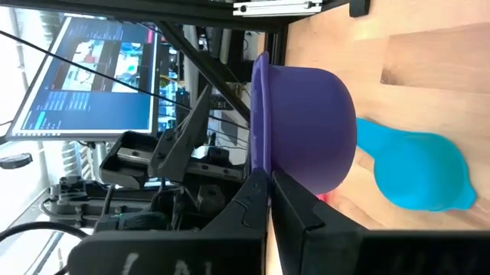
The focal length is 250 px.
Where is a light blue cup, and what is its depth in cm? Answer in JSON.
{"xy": [417, 169], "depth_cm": 18.3}
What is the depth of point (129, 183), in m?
0.216
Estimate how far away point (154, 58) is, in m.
1.048
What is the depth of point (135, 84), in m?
0.948
